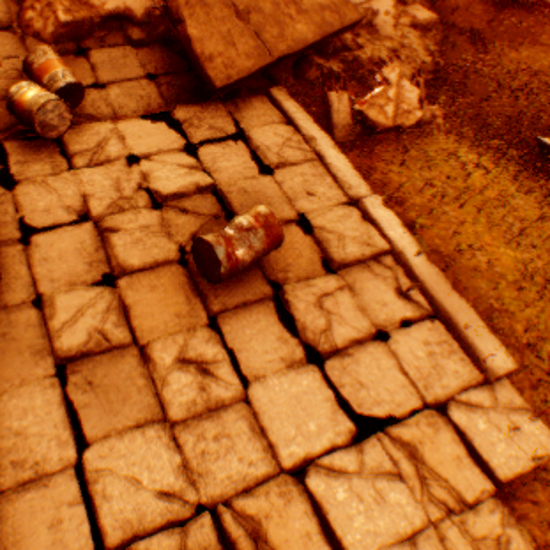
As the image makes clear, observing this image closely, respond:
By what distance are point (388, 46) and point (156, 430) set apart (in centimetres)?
886

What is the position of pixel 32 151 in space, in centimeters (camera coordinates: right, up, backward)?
(-320, 162, -694)

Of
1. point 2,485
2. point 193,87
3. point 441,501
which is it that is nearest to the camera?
point 2,485

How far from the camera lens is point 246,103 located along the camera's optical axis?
8460 mm

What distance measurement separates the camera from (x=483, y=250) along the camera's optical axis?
7987 mm

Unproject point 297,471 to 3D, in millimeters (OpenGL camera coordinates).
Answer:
(154, -1734, -5741)

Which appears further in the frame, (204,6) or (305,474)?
(204,6)

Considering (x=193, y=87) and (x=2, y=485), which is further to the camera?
(x=193, y=87)

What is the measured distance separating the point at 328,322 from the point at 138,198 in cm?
269

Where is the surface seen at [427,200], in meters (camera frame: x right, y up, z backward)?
(2.10, 1.12, -8.37)

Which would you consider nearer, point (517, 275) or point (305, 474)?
point (305, 474)

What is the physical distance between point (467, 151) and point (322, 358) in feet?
16.2

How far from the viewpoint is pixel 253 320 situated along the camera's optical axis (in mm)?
6399

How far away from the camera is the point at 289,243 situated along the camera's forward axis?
7.11m

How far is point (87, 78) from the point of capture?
26.6ft

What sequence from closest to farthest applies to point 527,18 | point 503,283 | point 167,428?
point 167,428 < point 503,283 < point 527,18

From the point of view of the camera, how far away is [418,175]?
28.3ft

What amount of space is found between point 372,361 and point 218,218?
2.39 metres

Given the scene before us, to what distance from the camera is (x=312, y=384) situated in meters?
6.13

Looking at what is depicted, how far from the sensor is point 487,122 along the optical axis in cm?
1126

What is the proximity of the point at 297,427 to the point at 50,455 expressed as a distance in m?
2.29

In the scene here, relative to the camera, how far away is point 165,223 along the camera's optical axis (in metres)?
6.79

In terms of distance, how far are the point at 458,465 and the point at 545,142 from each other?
21.8 ft
